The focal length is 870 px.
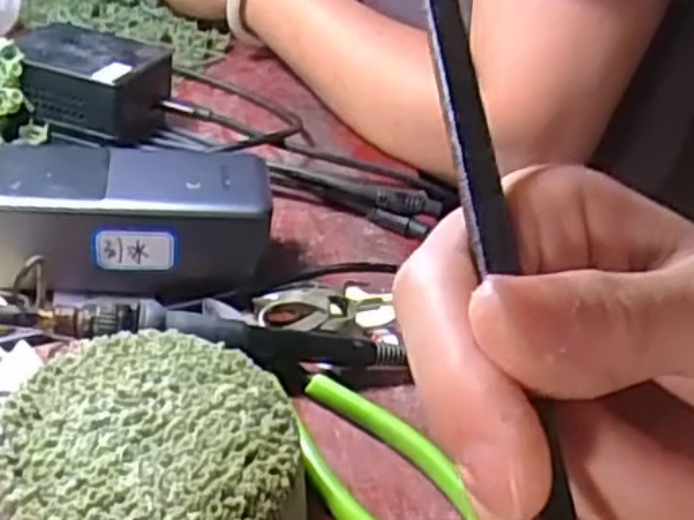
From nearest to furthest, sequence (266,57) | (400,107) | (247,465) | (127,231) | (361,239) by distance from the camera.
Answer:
(247,465)
(127,231)
(361,239)
(400,107)
(266,57)

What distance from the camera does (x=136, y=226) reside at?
37.4 centimetres

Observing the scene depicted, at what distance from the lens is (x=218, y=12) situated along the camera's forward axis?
619 millimetres

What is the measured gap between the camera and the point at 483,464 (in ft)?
0.404

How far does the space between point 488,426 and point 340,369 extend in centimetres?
25.0

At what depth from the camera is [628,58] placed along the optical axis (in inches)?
18.60

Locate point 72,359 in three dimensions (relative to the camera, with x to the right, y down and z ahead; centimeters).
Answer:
(-9.8, 3.5, 30.0)

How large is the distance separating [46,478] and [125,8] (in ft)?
1.432

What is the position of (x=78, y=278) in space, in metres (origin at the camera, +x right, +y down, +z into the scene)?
(-0.123, 0.008, 0.389)

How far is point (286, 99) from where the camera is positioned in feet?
1.867

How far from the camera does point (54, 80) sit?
44.6 cm

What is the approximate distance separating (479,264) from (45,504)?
17.3cm

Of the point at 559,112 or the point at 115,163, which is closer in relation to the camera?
the point at 115,163

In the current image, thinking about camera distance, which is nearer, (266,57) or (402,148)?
(402,148)

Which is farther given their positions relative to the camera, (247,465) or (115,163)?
(115,163)

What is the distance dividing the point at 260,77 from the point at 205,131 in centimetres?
10.5

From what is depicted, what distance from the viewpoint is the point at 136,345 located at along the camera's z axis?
1.021ft

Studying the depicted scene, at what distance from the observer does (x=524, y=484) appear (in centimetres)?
12.0

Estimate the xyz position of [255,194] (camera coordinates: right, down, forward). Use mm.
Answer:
(-41, -29, 390)

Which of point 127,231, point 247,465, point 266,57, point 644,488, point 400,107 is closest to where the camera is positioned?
point 644,488

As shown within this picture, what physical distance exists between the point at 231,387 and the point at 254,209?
10.8 centimetres

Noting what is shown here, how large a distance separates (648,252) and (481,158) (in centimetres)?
3.6

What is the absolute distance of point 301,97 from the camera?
568 mm
